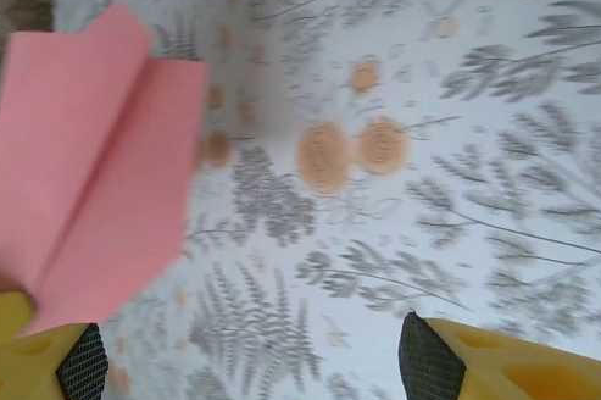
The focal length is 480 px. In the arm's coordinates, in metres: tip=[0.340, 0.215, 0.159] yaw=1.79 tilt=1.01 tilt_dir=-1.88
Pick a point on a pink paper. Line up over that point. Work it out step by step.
Pink paper: pixel (81, 164)
Going straight down, the gripper lands at: (560, 249)
Offset right in the image ≈ -0.146 m
Offset up in the image ≈ 0.037 m
Image right, in the arm's axes = (cos(yaw), sin(yaw)) = (cos(1.79), sin(1.79)) = (-0.217, 0.976)
Image up, in the arm's axes = (-sin(yaw), cos(yaw)) = (-0.976, -0.217)
Move = offset right × image right + offset up × image up = -0.146 × (-0.217, 0.976) + 0.037 × (-0.976, -0.217) = (-0.004, -0.151) m
Goal = tip + move = (0.340, 0.215) + (-0.004, -0.151) = (0.336, 0.064) m
Distance to move = √((-0.004)² + (-0.151)²) = 0.151 m
Lined up already (within 0.02 m)? 0.151 ≥ 0.02, so no
